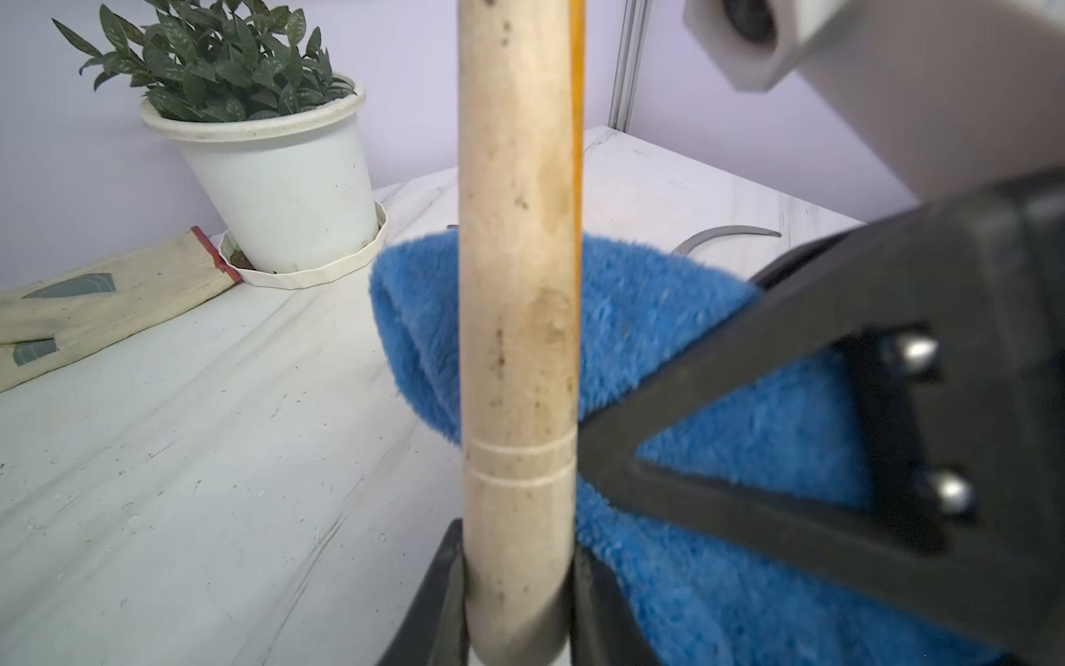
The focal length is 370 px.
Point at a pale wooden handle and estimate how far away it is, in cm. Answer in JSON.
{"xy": [519, 230], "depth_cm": 5.9}
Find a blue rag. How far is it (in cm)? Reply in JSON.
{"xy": [763, 438], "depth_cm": 7.6}
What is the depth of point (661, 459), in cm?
8.3
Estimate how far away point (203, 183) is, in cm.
30.8
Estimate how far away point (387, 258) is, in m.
0.104
